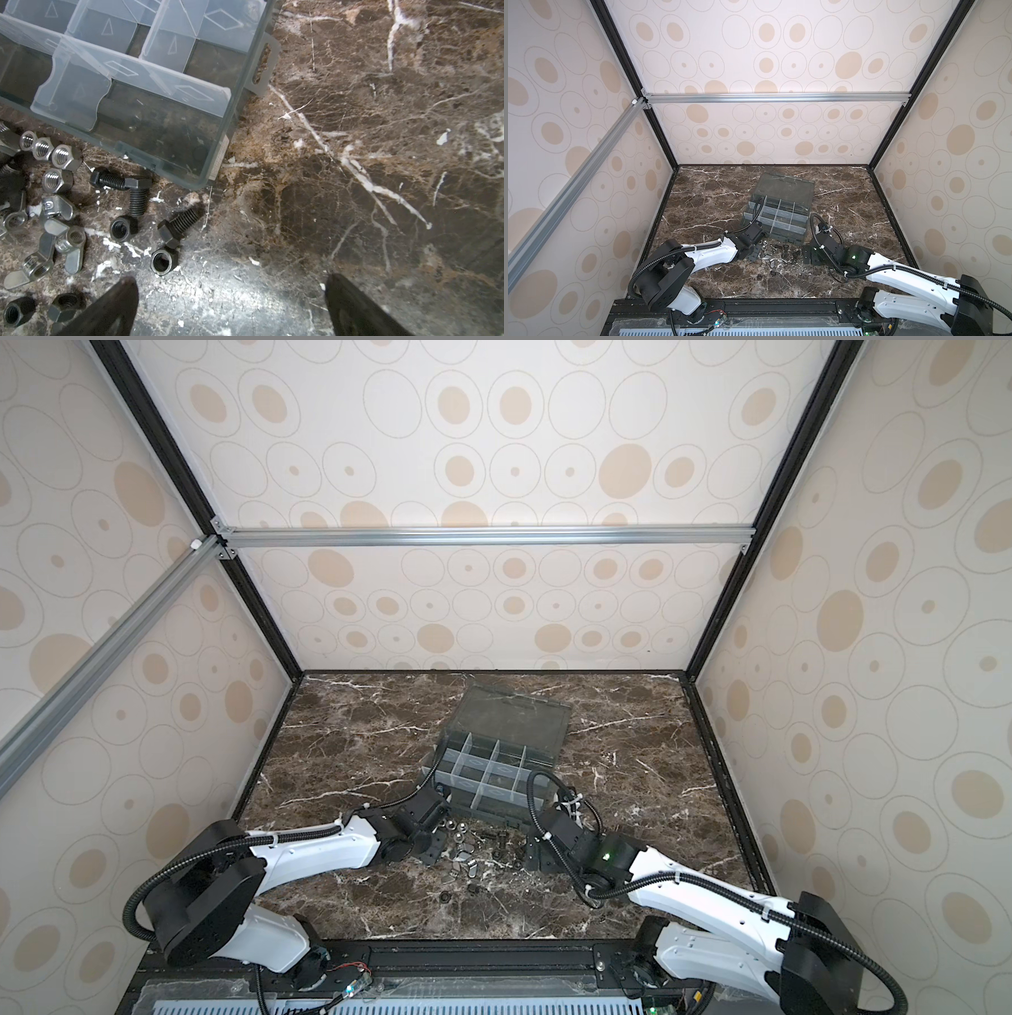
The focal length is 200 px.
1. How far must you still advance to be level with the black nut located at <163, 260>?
roughly 6.8 centimeters
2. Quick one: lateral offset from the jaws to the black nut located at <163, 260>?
6.2 centimeters to the left
